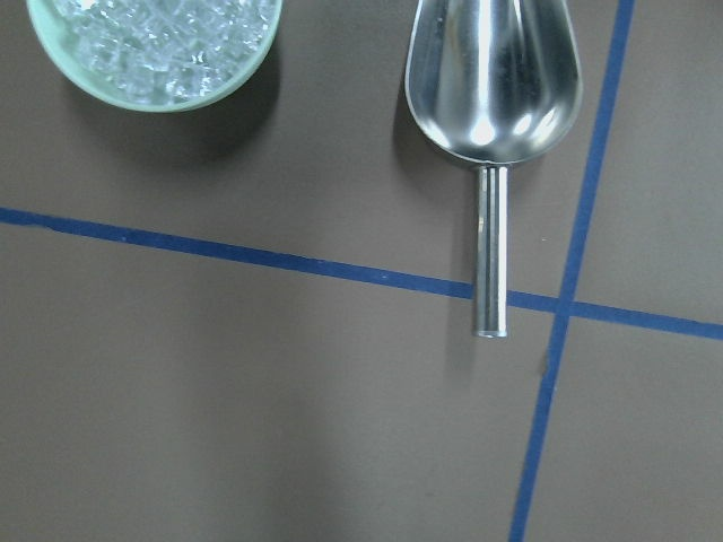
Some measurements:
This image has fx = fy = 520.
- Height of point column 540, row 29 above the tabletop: 29 millimetres
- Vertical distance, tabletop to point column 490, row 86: 23 millimetres
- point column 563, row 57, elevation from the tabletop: 34 millimetres
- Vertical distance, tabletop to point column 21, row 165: 0 millimetres
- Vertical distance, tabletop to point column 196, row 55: 29 millimetres
